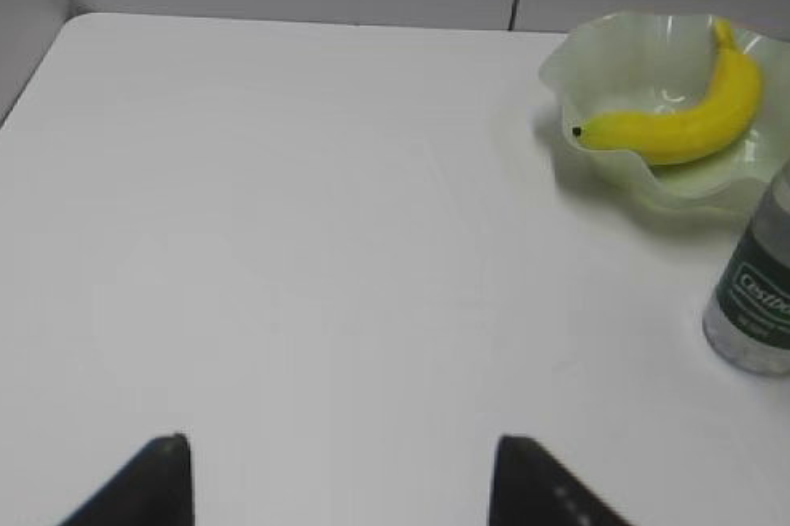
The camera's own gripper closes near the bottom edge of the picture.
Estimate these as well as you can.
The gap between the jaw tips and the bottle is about 369 mm.
